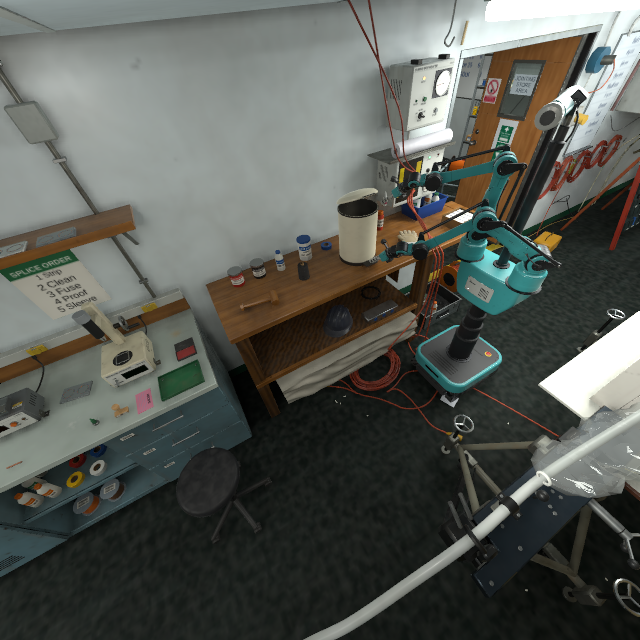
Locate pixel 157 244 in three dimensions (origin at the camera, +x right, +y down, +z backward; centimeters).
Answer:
(-91.7, -42.6, -157.9)

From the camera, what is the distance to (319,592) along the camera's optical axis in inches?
60.97

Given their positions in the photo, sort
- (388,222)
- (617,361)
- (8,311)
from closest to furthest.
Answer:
(8,311), (617,361), (388,222)

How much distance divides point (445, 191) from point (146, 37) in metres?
4.796

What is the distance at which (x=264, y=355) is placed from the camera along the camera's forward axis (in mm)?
2065

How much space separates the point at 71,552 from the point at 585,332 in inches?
169.84

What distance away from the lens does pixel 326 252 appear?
200.5 cm

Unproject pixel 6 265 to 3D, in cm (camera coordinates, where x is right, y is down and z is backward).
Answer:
(-124.0, -21.5, -110.6)

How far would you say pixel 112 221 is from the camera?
1.275 metres

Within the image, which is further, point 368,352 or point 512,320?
point 512,320

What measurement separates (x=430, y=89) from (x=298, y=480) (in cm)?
257.7

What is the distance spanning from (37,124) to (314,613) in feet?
8.435

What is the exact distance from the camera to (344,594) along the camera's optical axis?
5.035 ft

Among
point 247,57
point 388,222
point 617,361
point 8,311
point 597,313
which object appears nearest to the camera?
point 247,57

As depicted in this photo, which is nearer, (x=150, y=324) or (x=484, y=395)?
(x=150, y=324)

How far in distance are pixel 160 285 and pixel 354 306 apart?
141.5cm

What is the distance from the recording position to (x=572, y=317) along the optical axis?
8.879ft

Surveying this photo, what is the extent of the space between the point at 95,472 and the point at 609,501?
120.69 inches

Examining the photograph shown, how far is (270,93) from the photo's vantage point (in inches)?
55.50

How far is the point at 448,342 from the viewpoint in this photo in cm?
233.8

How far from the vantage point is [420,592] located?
1.514 metres

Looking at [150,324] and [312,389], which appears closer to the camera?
[150,324]

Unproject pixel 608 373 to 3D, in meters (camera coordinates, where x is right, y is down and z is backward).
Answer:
(1.563, 0.290, -1.516)
